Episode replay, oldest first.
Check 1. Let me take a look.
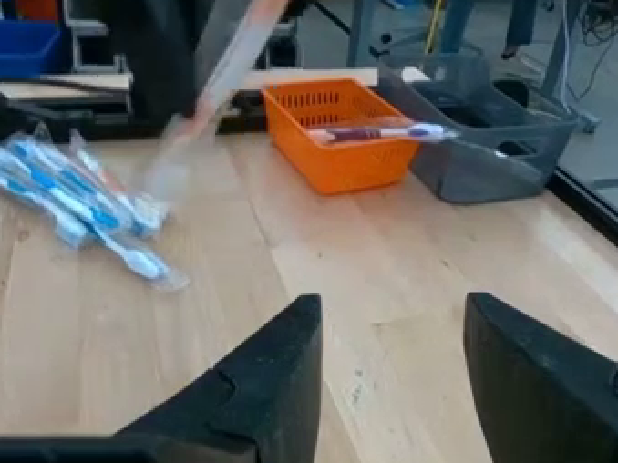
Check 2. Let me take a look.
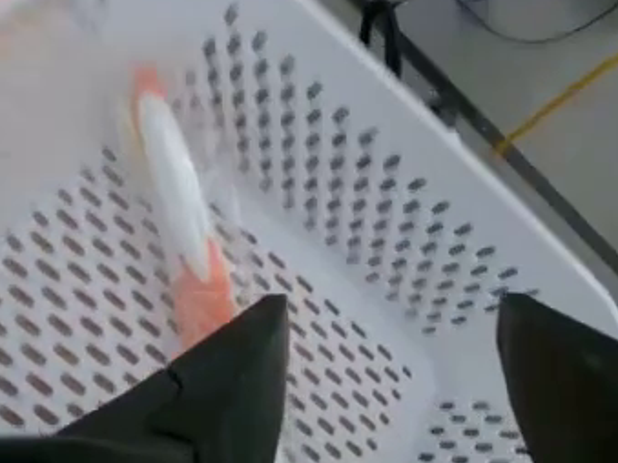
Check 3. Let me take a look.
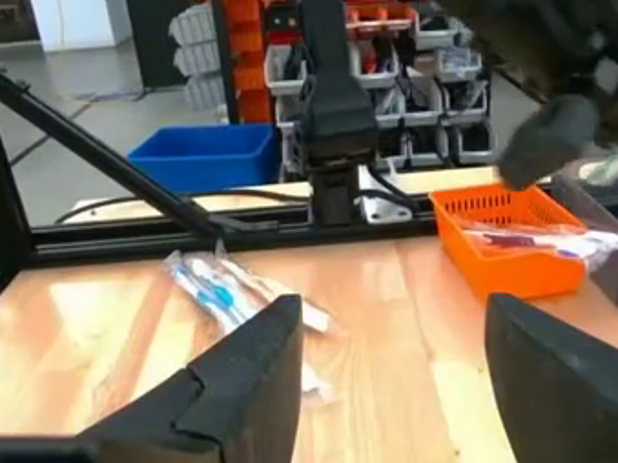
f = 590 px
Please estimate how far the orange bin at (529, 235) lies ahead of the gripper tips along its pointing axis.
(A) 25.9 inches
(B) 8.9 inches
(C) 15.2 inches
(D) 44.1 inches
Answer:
(C)
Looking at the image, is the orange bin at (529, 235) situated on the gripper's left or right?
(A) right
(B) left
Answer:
(A)
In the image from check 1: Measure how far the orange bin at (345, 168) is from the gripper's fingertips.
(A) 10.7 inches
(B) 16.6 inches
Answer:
(B)
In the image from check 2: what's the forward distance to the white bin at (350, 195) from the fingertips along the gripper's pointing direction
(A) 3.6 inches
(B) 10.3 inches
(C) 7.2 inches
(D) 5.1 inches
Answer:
(A)
